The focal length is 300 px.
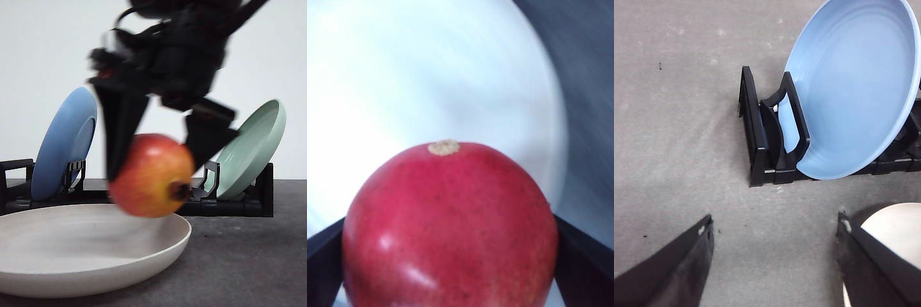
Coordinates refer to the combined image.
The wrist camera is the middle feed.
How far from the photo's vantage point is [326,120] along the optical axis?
196 millimetres

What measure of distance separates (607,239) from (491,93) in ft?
0.362

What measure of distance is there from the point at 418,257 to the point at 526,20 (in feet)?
0.491

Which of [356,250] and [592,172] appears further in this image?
[592,172]

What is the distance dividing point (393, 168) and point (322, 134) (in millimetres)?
125

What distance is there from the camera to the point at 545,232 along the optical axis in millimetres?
93

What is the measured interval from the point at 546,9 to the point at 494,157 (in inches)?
4.58

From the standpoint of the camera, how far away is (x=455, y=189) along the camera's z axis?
0.280 ft

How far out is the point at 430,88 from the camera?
0.184m

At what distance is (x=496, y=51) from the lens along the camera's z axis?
177mm

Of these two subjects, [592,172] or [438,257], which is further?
[592,172]

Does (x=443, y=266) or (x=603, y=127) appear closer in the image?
(x=443, y=266)

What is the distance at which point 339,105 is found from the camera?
0.193m

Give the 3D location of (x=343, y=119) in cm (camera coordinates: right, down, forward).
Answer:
(-7.7, -2.3, 19.4)

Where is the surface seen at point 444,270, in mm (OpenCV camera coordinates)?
(-4, 30, 76)

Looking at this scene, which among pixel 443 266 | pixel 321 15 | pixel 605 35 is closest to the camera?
pixel 443 266

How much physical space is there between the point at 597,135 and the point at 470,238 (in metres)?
0.126

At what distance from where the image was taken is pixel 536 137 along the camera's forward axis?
0.179m

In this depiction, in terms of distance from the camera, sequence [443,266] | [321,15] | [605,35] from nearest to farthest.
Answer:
[443,266], [605,35], [321,15]

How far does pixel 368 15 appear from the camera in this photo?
0.185m

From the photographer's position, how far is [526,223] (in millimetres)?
87

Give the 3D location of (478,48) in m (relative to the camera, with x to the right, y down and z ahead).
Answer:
(0.011, -0.063, 0.178)

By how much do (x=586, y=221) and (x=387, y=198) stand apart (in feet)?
0.448
